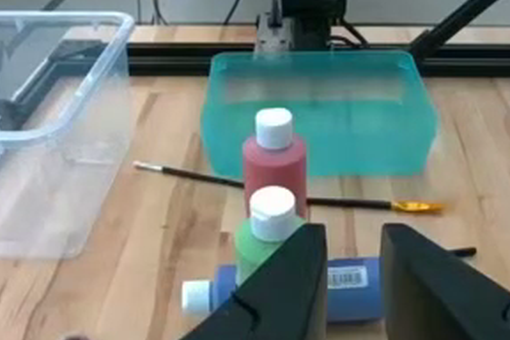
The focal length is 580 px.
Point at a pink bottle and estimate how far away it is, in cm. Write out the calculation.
Pixel: (273, 147)
Edges: (243, 164), (305, 163)
Apparent size = √((305 - 243)² + (164 - 163)²) = 62 px
Real size ≈ 4.6 cm
Distance from the camera = focal length · real size / apparent size = 580 · 4.6 / 62 = 43.0 cm
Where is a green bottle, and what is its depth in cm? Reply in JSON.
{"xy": [273, 220], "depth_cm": 33.4}
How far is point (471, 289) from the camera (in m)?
0.077
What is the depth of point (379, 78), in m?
0.774
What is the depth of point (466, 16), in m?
0.777
